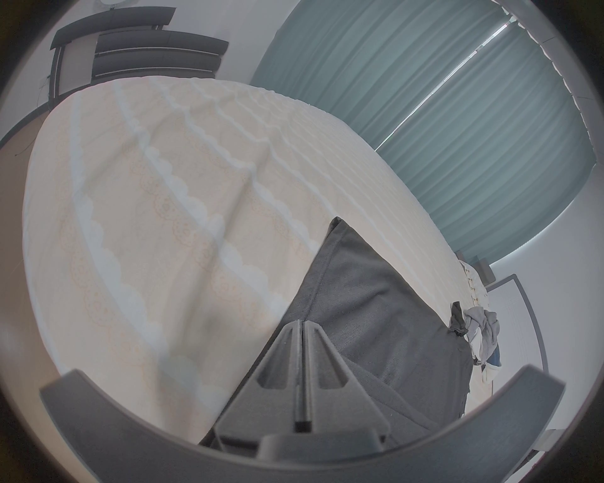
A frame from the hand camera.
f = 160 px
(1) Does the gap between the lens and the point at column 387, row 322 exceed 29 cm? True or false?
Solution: False.
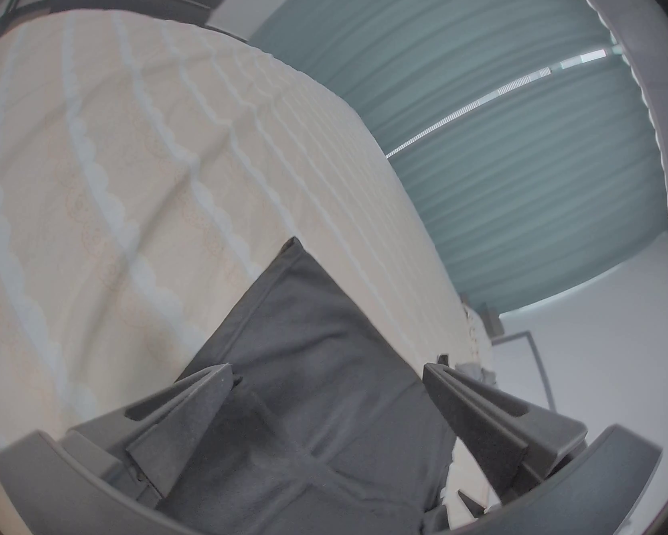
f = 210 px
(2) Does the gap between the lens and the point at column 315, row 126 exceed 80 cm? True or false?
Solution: False.
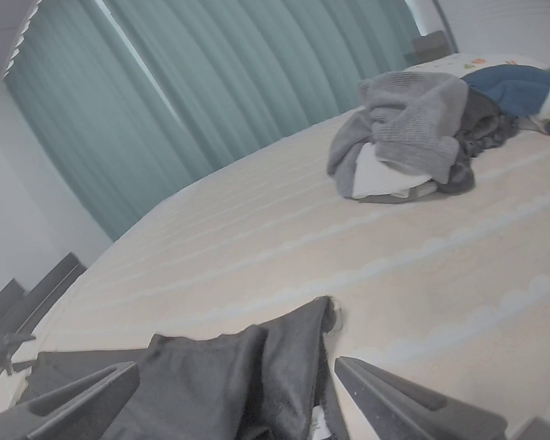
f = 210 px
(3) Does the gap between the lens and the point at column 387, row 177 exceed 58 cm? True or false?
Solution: False.
